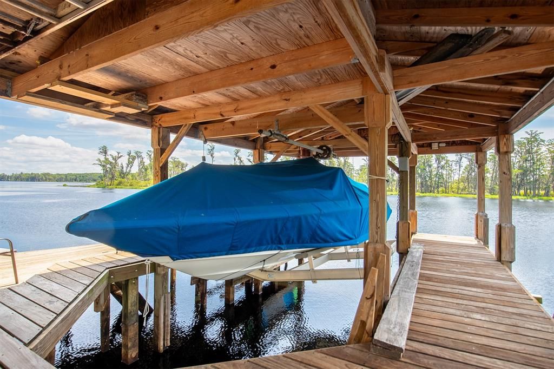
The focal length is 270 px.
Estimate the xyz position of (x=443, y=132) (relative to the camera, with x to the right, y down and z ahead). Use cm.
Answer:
(357, -111, 577)

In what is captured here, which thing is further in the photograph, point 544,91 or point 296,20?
point 544,91

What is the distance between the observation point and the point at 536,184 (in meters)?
24.4

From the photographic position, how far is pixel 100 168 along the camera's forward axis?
30.2 metres

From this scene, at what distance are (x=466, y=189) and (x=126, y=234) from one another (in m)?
37.2

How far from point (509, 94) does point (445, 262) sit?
2909 mm

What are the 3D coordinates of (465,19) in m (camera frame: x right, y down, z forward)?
(1.48, -1.30, 2.12)

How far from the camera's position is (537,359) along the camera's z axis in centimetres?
209

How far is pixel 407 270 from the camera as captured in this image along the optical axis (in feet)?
13.8

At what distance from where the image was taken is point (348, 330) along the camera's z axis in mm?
5523

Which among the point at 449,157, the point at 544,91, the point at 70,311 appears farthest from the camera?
the point at 449,157

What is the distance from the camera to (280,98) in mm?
3479

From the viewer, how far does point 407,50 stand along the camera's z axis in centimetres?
273

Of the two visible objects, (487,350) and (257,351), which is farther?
(257,351)

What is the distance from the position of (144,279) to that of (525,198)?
101 feet

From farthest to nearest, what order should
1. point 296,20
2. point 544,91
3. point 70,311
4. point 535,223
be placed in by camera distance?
point 535,223
point 544,91
point 70,311
point 296,20

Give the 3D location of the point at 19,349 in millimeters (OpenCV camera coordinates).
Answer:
(-1873, 1199, 1959)

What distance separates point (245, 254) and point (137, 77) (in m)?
2.51

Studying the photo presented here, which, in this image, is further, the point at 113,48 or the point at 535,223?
the point at 535,223

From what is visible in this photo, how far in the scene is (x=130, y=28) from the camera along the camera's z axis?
2070 millimetres

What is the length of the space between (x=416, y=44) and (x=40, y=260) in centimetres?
598

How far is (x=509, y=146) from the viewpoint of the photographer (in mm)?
4758

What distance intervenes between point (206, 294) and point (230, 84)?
5048mm
